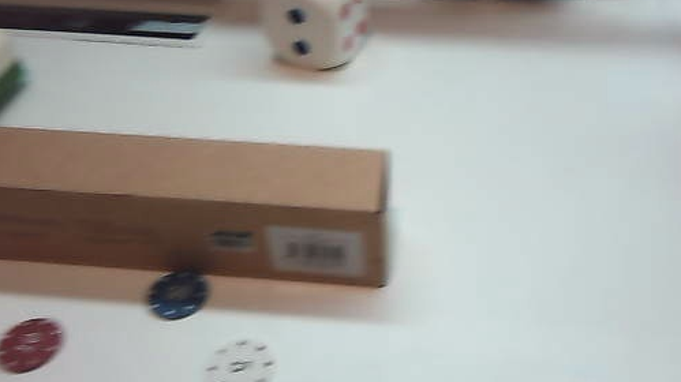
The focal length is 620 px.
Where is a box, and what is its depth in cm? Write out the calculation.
Position in the image: (223, 208)
Edges: (156, 269), (164, 138)
Apparent size = sqrt((164 - 156)**2 + (269 - 138)**2) = 131 px
Physical size ~ 8.8 cm
Distance from the camera = focal length * physical size / apparent size = 620 * 8.8 / 131 = 41.6 cm
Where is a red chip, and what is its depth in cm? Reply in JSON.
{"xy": [32, 341], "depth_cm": 37.9}
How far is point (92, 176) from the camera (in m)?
0.39
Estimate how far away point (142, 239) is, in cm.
40.3
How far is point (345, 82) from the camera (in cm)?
60.4
